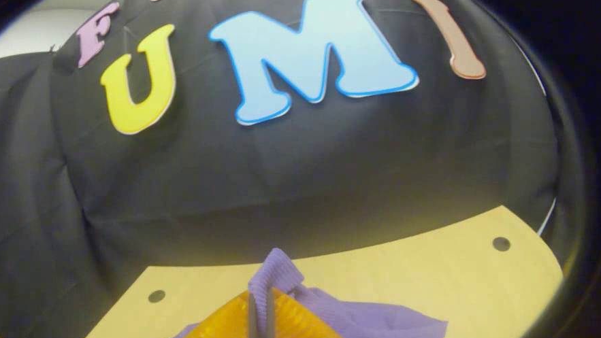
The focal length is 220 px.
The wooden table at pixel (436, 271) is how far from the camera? approx. 31.7 cm
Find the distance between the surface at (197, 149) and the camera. approx. 43.9 cm
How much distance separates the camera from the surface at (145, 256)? approx. 52.4 cm
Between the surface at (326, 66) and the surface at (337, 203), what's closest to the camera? the surface at (326, 66)
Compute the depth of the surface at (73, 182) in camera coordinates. approx. 48.8 cm
